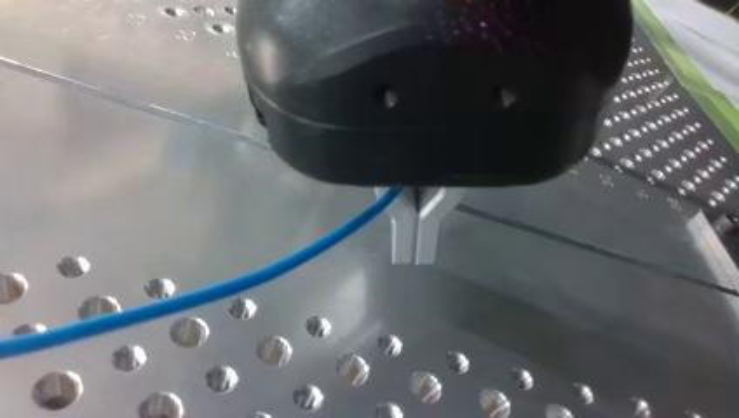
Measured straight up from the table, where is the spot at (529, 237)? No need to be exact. 0.00m.
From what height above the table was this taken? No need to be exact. 0.11m.
